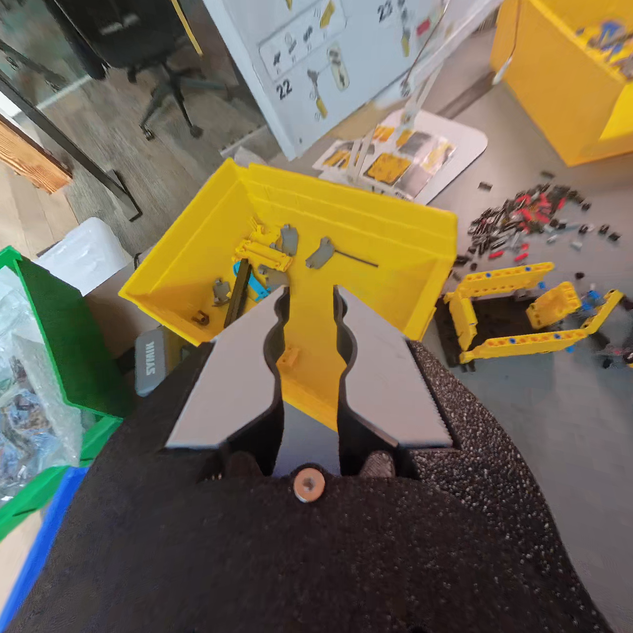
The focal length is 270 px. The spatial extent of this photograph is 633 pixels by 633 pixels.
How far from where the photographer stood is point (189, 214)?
0.32 metres

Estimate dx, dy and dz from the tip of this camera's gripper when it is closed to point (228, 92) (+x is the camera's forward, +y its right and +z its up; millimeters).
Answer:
(1646, -597, 1503)

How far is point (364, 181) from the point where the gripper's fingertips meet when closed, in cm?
31.0

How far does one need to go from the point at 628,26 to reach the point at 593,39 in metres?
0.04

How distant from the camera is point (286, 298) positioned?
126mm

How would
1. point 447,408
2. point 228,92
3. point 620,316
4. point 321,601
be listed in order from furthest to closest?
point 228,92 > point 620,316 > point 447,408 > point 321,601

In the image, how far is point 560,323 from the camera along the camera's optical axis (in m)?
0.28

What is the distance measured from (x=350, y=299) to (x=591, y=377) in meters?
0.30

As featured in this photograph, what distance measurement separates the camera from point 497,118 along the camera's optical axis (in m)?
0.41

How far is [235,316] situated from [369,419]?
304 millimetres

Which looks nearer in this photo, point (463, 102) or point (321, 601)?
point (321, 601)

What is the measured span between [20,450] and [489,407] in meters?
0.46

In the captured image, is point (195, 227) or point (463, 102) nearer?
point (195, 227)

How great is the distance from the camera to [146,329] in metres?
0.39

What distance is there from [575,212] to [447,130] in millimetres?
216

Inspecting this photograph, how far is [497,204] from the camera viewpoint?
35.3cm

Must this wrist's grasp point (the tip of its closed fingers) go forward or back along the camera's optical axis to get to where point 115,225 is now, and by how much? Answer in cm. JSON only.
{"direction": "forward", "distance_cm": 141.8}

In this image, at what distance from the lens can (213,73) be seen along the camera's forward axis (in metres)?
2.00

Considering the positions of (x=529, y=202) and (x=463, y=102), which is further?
(x=463, y=102)

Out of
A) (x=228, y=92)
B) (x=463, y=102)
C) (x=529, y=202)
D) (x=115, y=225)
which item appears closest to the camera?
(x=529, y=202)

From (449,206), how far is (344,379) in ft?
1.23

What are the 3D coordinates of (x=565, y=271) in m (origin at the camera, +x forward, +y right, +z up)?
(0.301, 0.283, 0.051)

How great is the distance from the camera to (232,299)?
356mm

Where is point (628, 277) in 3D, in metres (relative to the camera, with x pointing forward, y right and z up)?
(0.286, 0.336, 0.042)

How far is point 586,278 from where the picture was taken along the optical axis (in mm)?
294

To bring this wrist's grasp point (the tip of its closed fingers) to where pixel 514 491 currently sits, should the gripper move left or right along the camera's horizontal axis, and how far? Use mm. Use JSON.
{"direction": "right", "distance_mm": 41}

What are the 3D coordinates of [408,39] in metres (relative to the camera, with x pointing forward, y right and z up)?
(0.211, 0.073, 0.220)
